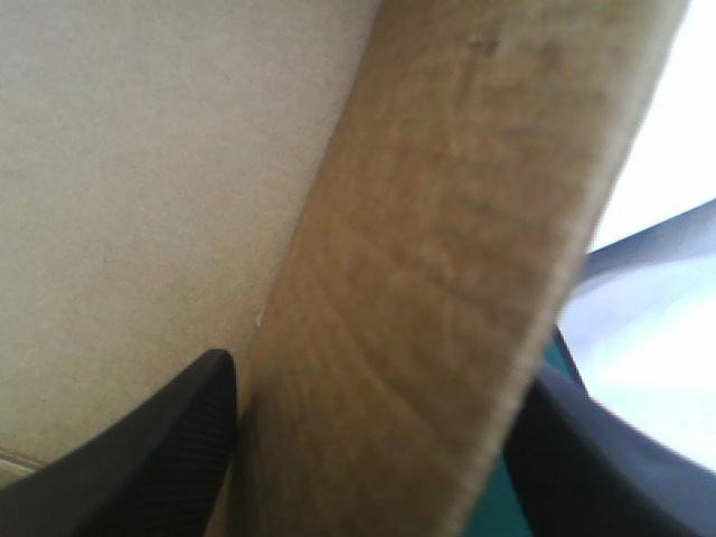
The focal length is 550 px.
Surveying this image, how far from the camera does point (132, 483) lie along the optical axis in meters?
0.072

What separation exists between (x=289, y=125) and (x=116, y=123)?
0.150 ft

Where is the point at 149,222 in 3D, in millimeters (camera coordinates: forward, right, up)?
(153, -57, 6)

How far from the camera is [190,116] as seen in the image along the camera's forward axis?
0.150 m

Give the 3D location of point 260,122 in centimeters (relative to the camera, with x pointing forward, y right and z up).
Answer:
(15.1, -2.6, 3.3)

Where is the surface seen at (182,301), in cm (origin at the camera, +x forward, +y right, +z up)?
(15.6, -4.9, -1.7)

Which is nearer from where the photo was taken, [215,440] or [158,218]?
[215,440]

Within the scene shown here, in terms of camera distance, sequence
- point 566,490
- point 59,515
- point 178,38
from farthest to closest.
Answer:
point 178,38
point 566,490
point 59,515

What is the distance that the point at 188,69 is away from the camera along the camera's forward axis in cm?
14.8

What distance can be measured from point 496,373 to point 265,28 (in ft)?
0.374

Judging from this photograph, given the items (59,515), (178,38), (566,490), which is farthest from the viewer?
(178,38)

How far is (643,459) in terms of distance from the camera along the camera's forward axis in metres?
0.077

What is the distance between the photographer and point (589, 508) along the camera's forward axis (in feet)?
0.258

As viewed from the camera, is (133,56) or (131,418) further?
(133,56)

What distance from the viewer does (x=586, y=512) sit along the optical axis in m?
0.080

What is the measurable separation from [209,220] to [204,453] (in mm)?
70

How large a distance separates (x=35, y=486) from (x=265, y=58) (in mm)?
113

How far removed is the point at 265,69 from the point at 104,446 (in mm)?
103

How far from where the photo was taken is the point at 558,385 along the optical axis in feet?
0.326

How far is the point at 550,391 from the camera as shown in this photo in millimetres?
97

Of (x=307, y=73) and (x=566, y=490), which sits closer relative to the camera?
(x=566, y=490)

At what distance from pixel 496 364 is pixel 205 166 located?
0.105 m

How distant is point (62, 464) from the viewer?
76 mm
